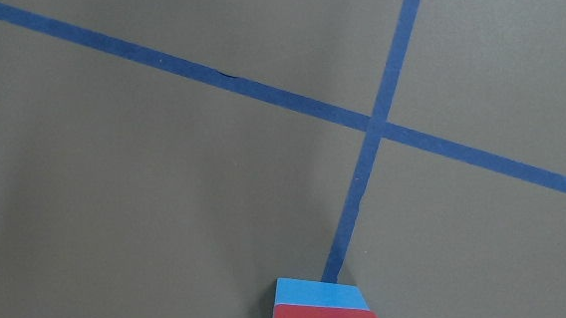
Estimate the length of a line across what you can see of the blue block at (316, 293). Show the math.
Physical size ≈ 4.8 cm
Endpoints: (276, 291), (362, 296)
Size in pixels = √((362 - 276)² + (296 - 291)²) = 86 px
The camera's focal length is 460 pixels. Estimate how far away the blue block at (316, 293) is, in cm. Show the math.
Distance = focal length × physical size / size in pixels = 460 × 4.8 / 86 = 25.7 cm
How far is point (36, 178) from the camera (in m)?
0.28
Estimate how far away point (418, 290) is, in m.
0.28
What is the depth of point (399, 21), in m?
0.28
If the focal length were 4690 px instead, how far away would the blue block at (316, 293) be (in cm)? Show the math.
Distance = focal length × physical size / size in pixels = 4690 × 4.8 / 86 = 261.8 cm
